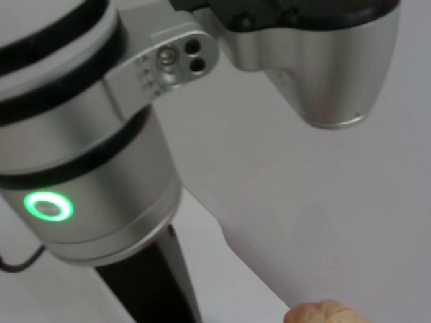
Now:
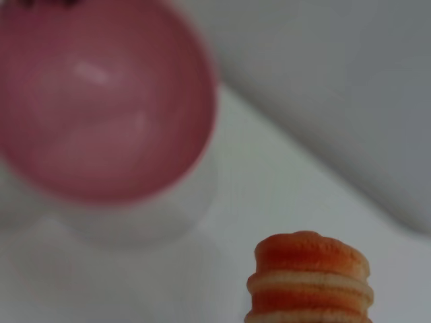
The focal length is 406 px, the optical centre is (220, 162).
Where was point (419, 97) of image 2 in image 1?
out of view
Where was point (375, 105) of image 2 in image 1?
[419, 310]
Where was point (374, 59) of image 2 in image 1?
[418, 268]
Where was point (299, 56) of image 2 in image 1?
[344, 252]
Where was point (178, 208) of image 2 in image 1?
out of view
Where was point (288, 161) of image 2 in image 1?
out of view
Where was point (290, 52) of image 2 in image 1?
[336, 247]
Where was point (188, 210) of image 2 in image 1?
out of view
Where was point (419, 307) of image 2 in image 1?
out of view
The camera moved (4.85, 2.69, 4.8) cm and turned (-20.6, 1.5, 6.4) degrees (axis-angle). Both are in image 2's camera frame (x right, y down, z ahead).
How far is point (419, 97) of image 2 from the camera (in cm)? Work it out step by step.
Match in image 1: out of view, so can't triangulate
Depth ≈ 37.1 cm
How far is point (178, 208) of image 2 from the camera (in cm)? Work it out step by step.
Match in image 1: out of view, so can't triangulate
Depth ≈ 40.0 cm
